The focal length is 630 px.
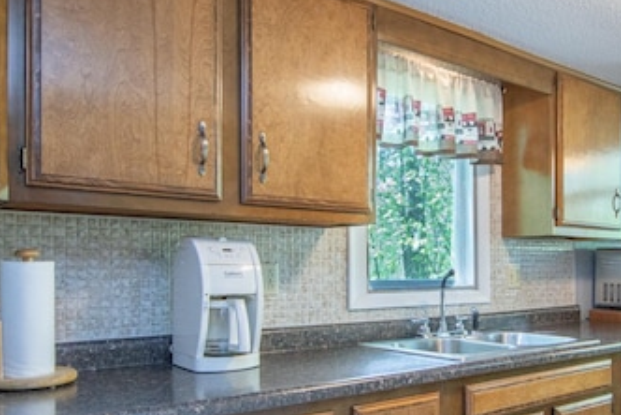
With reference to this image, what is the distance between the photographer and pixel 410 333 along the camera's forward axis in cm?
259

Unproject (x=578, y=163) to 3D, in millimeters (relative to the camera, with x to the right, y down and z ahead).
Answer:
(1265, -211, 2833)

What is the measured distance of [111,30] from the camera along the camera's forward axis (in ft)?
5.65

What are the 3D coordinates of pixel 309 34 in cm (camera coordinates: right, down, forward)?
(1, -54, 206)

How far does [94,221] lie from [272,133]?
0.58 metres

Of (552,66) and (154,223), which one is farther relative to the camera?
(552,66)

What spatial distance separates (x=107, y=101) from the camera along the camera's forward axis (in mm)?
1709

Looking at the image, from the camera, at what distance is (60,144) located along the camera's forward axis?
1642mm

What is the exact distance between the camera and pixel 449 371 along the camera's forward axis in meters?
1.86

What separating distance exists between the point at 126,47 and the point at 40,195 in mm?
433

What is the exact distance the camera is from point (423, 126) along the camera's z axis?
2.60 m

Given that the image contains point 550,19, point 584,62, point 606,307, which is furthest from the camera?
point 606,307

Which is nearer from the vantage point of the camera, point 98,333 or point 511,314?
point 98,333

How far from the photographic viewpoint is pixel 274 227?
2.29 meters

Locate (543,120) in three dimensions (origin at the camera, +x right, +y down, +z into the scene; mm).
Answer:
(1072, -402, 2806)

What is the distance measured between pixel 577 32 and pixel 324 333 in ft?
5.03

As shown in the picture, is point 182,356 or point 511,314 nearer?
point 182,356

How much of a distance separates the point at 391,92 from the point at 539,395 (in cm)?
129

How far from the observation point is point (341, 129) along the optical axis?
6.91ft

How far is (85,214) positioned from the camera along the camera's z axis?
189 cm

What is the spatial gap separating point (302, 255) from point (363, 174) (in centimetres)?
41

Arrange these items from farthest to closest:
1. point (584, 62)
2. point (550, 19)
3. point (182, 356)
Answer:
point (584, 62)
point (550, 19)
point (182, 356)

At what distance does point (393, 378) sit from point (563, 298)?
6.20 ft
